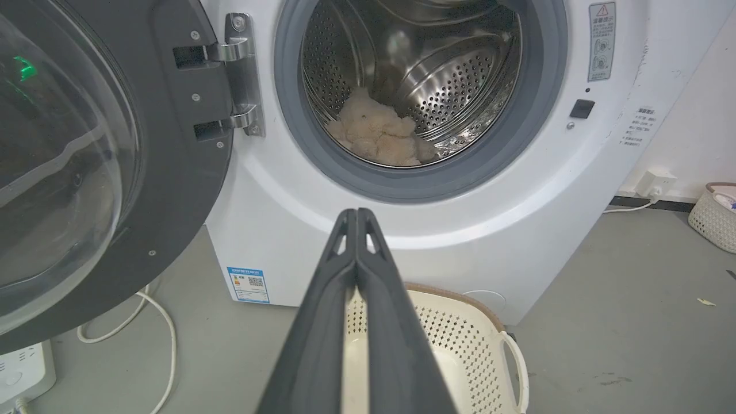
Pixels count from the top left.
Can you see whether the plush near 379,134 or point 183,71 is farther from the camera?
plush near 379,134
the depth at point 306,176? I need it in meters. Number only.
0.436
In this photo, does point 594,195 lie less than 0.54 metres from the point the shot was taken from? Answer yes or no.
yes
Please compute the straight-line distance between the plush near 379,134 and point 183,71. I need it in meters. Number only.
0.392
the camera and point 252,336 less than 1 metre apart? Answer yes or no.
yes
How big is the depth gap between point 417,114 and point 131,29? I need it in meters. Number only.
0.482
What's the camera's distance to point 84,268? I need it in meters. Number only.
0.242
